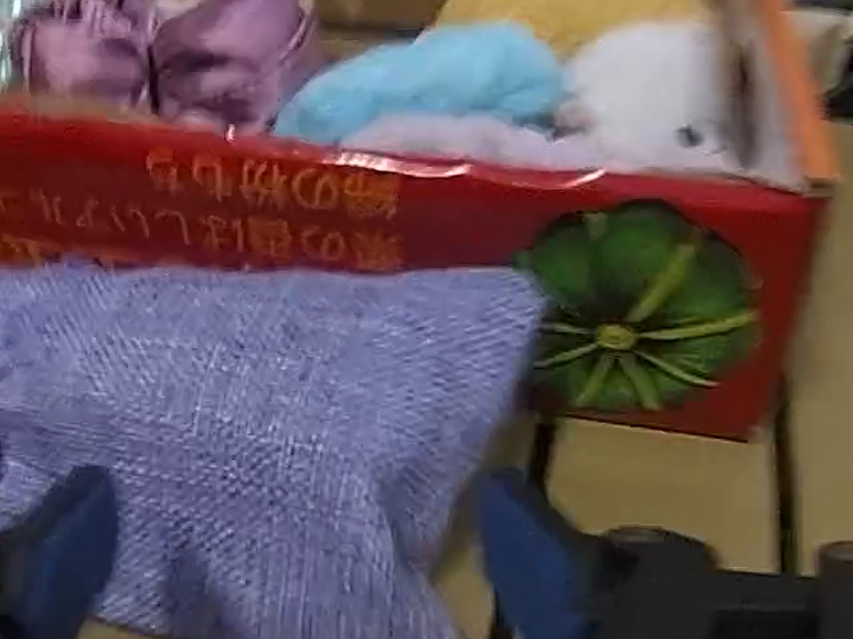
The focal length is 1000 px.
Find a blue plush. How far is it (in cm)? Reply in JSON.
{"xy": [502, 71], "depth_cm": 26.4}
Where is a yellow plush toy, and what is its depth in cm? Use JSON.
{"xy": [569, 11], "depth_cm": 31.6}
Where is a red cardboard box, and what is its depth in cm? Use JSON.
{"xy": [673, 282], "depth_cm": 19.3}
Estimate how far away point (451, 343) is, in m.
0.187
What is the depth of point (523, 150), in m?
0.220
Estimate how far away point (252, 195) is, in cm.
21.3
